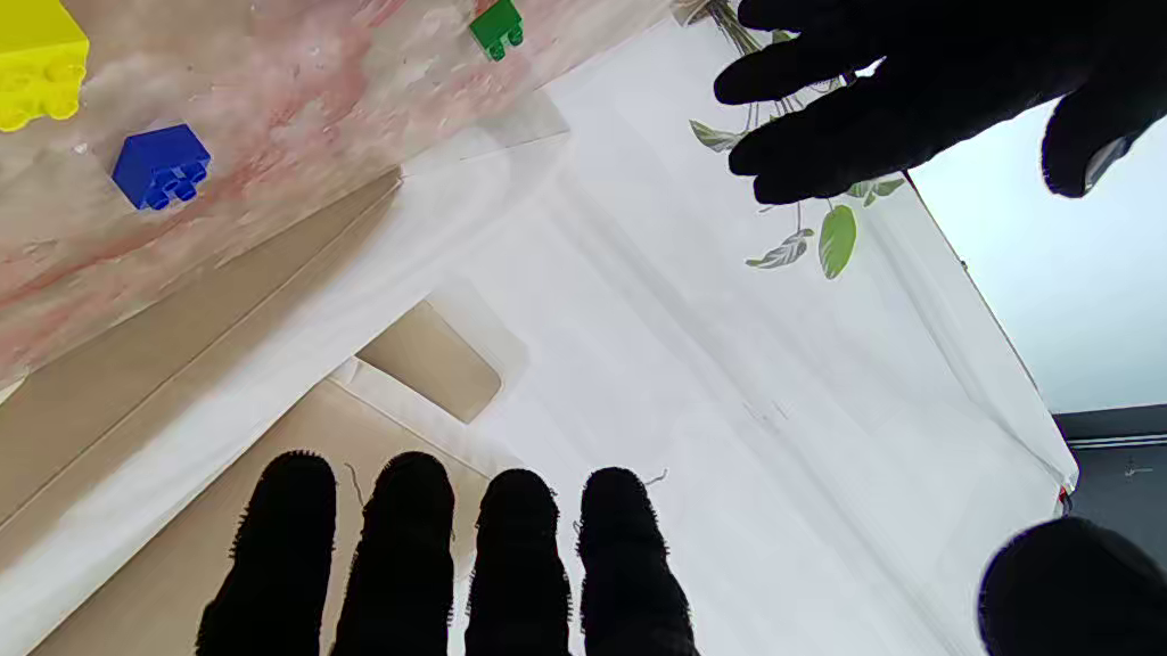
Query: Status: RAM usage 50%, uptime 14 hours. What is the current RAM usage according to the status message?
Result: The current RAM usage is 50%.
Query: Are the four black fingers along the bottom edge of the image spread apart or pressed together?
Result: Spread apart
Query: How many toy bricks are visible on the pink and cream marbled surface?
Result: There are three toy bricks visible on the marbled surface.
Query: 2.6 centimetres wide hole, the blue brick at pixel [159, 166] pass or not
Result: No.
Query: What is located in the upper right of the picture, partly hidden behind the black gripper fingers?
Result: A plant with green leaves
